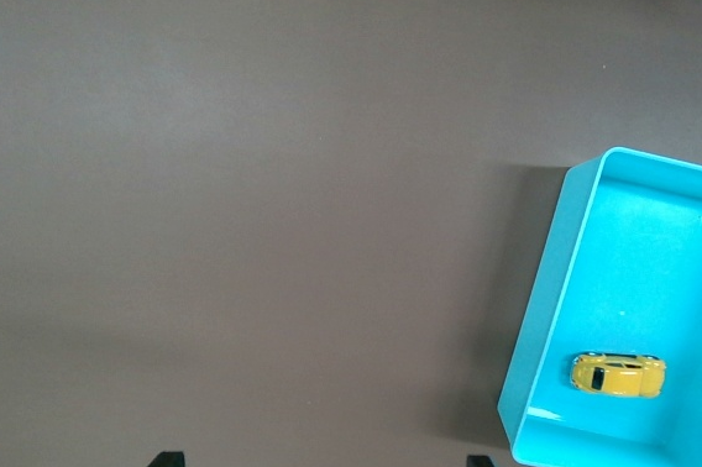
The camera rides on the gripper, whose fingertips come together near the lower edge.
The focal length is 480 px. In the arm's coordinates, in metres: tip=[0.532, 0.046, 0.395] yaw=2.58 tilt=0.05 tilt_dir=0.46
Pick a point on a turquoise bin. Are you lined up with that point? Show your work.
Turquoise bin: pixel (544, 315)
Going straight down, the gripper lands at: (358, 289)
Offset right in the image ≈ 0.187 m
Offset up in the image ≈ -0.014 m
Image right, in the arm's axes = (cos(yaw), sin(yaw)) = (cos(2.58), sin(2.58)) = (-0.846, 0.533)
Image up, in the arm's axes = (-sin(yaw), cos(yaw)) = (-0.533, -0.846)
Move = offset right × image right + offset up × image up = 0.187 × (-0.846, 0.533) + (-0.014) × (-0.533, -0.846) = (-0.151, 0.112) m
Goal = tip + move = (0.532, 0.046) + (-0.151, 0.112) = (0.381, 0.158) m
Distance to move = √((-0.151)² + 0.112²) = 0.188 m
Lined up (within 0.02 m)? 0.188 ≥ 0.02, so no
